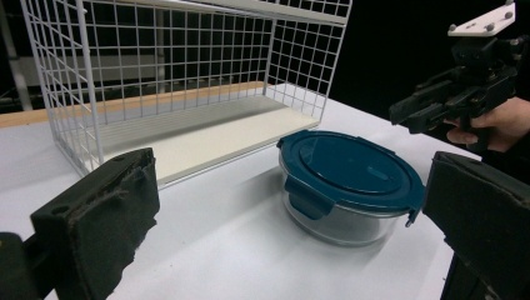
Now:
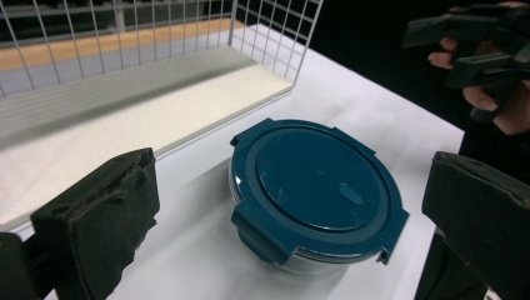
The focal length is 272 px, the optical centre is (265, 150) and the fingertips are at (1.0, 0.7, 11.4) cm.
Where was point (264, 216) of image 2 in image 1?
[310, 180]
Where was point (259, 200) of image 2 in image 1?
[305, 172]
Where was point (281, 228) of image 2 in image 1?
[325, 187]
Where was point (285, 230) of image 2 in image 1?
[328, 188]
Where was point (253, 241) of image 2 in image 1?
[302, 202]
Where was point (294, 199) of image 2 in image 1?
[332, 173]
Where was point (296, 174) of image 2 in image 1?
[332, 160]
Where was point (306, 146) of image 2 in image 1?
[338, 146]
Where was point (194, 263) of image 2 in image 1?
[251, 234]
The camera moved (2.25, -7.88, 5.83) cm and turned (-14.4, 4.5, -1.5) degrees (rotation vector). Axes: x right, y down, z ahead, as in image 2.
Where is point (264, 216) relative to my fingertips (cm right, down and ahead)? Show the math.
Same point in image 1: (310, 180)
Lens distortion: small
Without the rotation = (310, 180) rotated by (14.4, -4.5, 1.5) degrees = (288, 112)
Disparity in y = 112 - 216 = -104 px
Pixels from centre = 112 - 150 = -38 px
Depth = (focal length * move down - pixels from centre * move ahead) / disparity = (272 * (-7.88) - (-38) * 5.83) / (-104) = (-2143.36 - (-221.54)) / (-104) = -1921.82 / (-104) = 18.5 cm
Right of the camera = (x - centre x) * depth / focal length = (264 - 265) * 18.5 / 272 = -0.1 cm
Down from the camera = (y - centre y) * depth / focal length = (216 - 150) * 18.5 / 272 = 4.5 cm
From the fingertips = (right, down, depth) - fingertips = (-0.1, 4.5, 18.5) - (1.0, 0.7, 11.4) = (-1.1, 3.8, 7.1) cm
Is that point where the fingertips would close? no
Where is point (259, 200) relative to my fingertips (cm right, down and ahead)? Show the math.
Same point in image 1: (305, 172)
Lens distortion: small
Without the rotation = (305, 172) rotated by (14.4, -4.5, 1.5) degrees = (284, 104)
Disparity in y = 104 - 200 = -96 px
Pixels from centre = 104 - 150 = -46 px
Depth = (focal length * move down - pixels from centre * move ahead) / disparity = (272 * (-7.88) - (-46) * 5.83) / (-96) = (-2143.36 - (-268.18)) / (-96) = -1875.18 / (-96) = 19.5 cm
Right of the camera = (x - centre x) * depth / focal length = (259 - 265) * 19.5 / 272 = -0.4 cm
Down from the camera = (y - centre y) * depth / focal length = (200 - 150) * 19.5 / 272 = 3.6 cm
From the fingertips = (right, down, depth) - fingertips = (-0.4, 3.6, 19.5) - (1.0, 0.7, 11.4) = (-1.4, 2.9, 8.1) cm
Is that point where the fingertips would close? no
